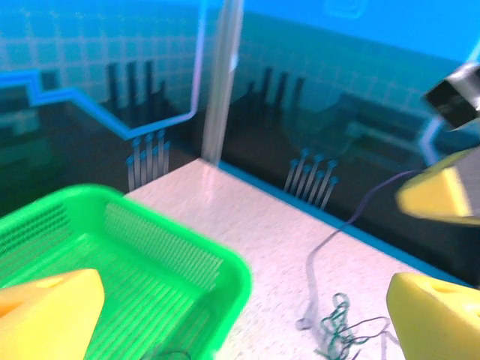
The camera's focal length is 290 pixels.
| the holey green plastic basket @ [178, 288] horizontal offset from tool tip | left: 10.9 centimetres |
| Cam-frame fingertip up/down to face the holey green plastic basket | down |
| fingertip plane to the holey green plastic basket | 28.3 centimetres |
